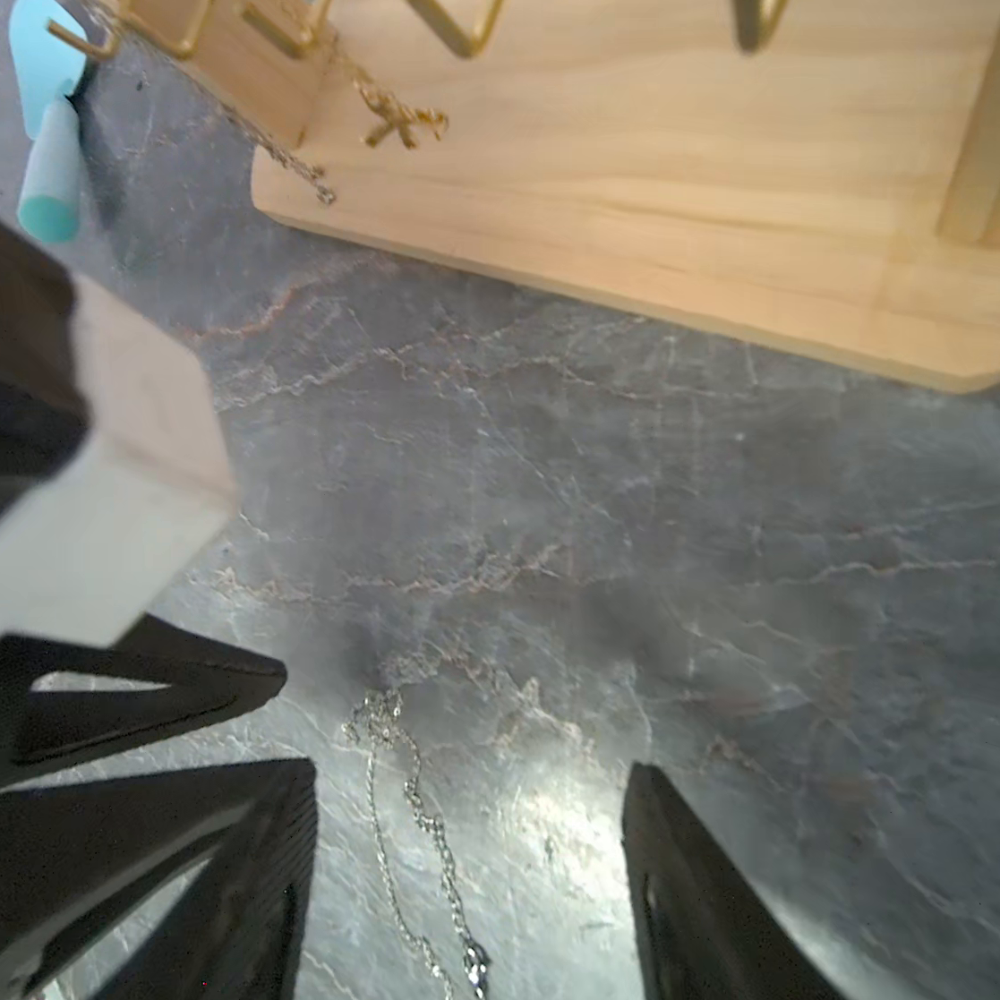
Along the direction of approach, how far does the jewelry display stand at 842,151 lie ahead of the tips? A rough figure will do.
8 cm

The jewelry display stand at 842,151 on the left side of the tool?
no

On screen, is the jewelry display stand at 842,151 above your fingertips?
yes

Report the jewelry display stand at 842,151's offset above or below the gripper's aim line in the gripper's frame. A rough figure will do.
9 cm up

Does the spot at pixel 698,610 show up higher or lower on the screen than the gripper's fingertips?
higher

